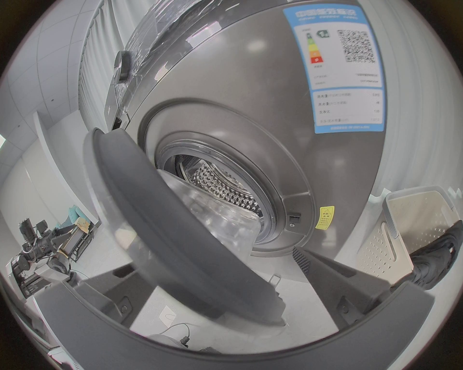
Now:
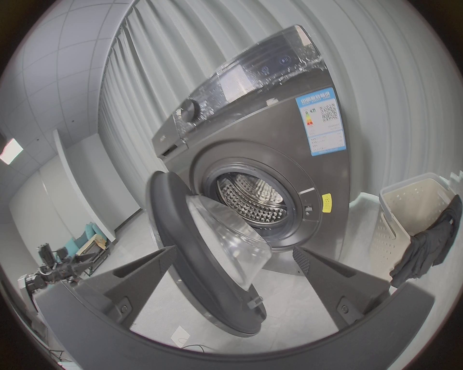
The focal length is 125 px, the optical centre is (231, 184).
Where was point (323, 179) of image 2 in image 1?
[329, 179]
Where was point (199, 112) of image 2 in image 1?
[132, 65]
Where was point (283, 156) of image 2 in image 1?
[257, 128]
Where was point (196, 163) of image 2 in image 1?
[142, 140]
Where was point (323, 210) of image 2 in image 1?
[317, 226]
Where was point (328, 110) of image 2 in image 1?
[355, 40]
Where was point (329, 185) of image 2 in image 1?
[336, 189]
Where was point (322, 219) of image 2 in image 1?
[311, 235]
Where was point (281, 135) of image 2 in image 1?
[251, 82]
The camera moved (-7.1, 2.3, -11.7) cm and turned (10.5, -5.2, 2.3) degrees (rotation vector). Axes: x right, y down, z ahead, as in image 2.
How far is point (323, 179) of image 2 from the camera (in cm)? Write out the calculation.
Match in image 1: (329, 179)
Lens distortion: too large to triangulate
Estimated depth: about 22.0 cm
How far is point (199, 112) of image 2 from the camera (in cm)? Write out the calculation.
Match in image 1: (132, 65)
Lens distortion: too large to triangulate
Estimated depth: about 27.0 cm
